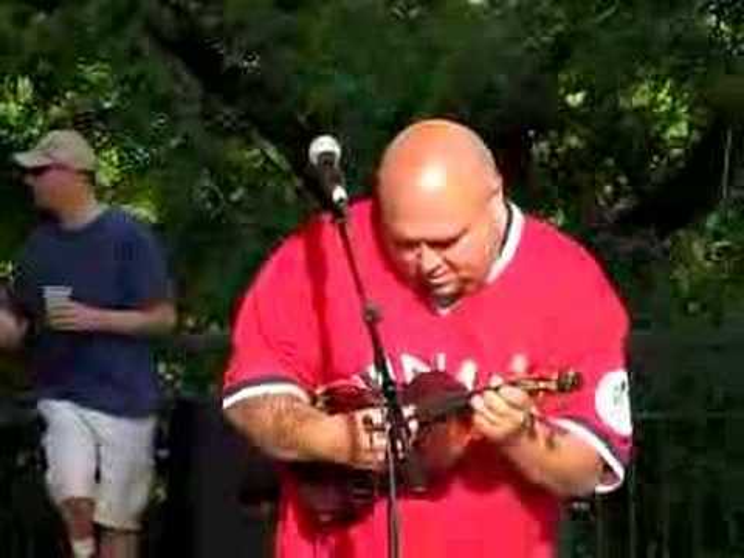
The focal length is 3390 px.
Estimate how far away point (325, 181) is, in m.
5.329
